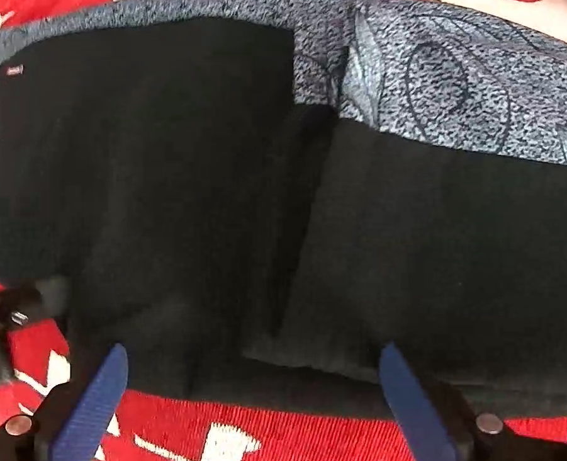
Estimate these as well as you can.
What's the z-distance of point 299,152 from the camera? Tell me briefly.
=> 145 mm.
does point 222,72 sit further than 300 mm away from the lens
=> No
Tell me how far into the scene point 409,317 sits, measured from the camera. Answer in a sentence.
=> It's 124 mm away.
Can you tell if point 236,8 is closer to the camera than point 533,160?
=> No
